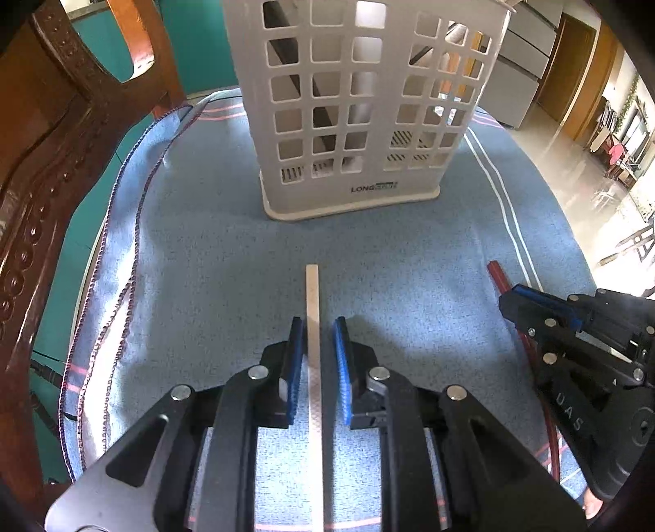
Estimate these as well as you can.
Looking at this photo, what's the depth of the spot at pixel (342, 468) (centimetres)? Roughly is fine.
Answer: I'd estimate 9 centimetres.
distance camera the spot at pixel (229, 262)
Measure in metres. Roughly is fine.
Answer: Roughly 0.14 metres.
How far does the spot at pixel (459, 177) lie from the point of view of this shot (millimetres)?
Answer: It's about 179 millimetres away.
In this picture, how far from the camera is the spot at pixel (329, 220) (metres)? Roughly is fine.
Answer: 0.16 metres, roughly.
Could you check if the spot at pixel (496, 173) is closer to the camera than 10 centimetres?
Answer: Nope.
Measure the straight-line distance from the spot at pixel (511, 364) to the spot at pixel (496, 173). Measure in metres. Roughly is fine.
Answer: The distance is about 0.17 metres.
